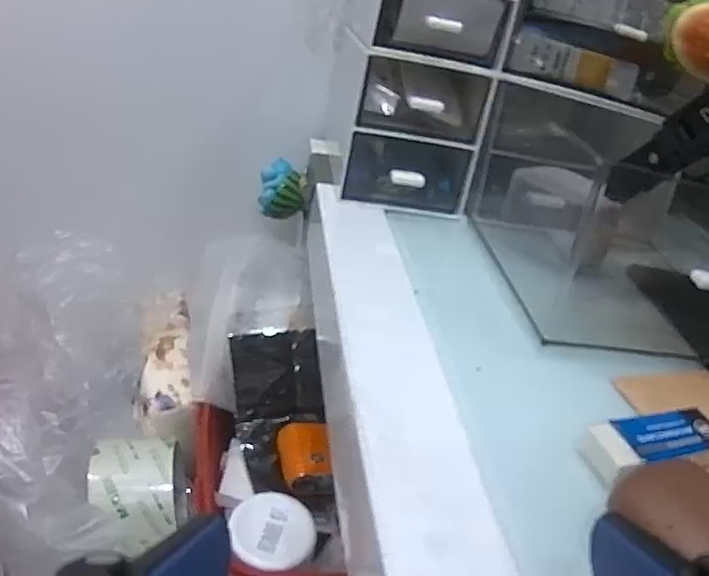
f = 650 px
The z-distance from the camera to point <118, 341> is 46.5 centimeters.
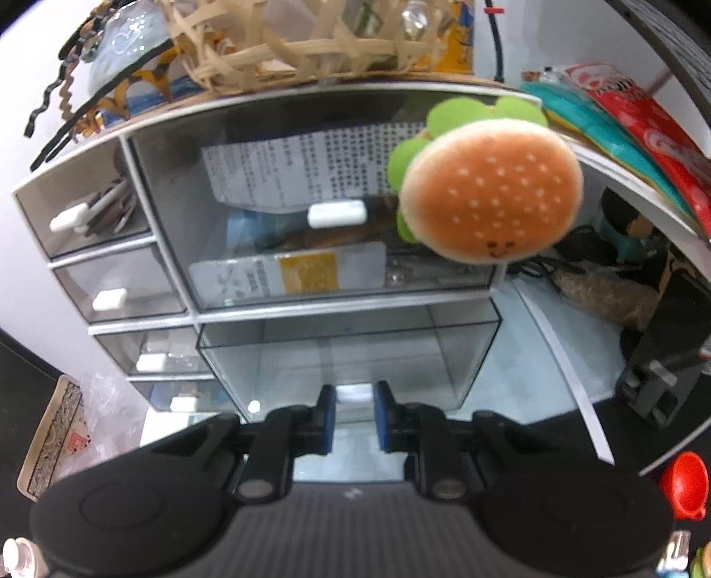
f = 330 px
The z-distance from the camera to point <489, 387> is 21.5 centimeters.
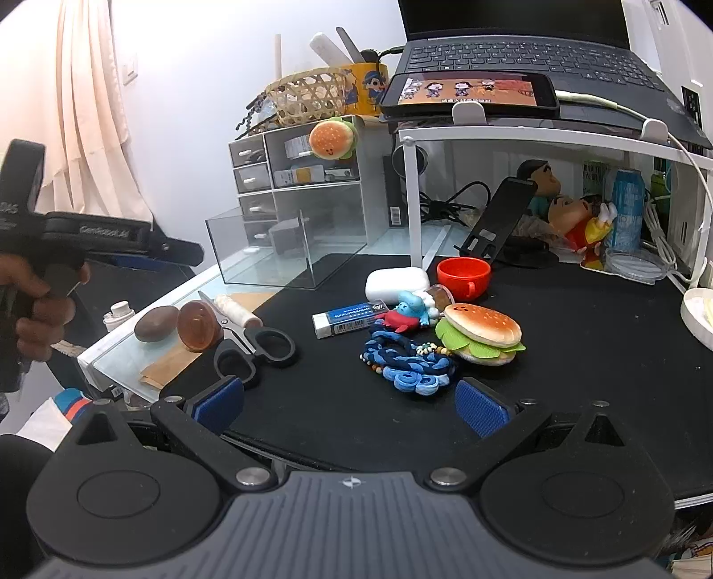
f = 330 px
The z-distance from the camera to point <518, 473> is 5.3 centimeters.
